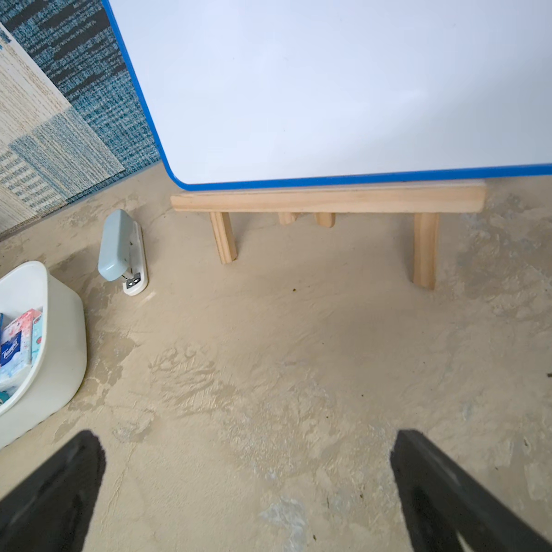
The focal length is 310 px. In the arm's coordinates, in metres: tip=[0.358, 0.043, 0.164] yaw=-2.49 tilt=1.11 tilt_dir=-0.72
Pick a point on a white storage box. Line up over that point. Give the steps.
White storage box: at (26, 290)
Going straight down, the gripper lands at: (332, 480)
Gap right in the picture ≈ -0.330 m
Gap up in the picture ≈ 0.185 m
Picture right, in the arm's axes = (cos(yaw), sin(yaw)) = (cos(-2.49), sin(-2.49)) = (-0.795, -0.606)
Picture up, in the arm's axes = (-sin(yaw), cos(yaw)) = (0.606, -0.795)
Move = gap right * picture right + gap up * picture up = -0.330 * (-0.795, -0.606) + 0.185 * (0.606, -0.795) = (0.374, 0.053) m
New position = tip + move = (0.358, 0.043) + (0.374, 0.053) = (0.732, 0.096) m
Length of the move = sqrt(0.374^2 + 0.053^2) = 0.378 m
Lined up before the move (within 0.02 m)? 0.378 >= 0.02, so no
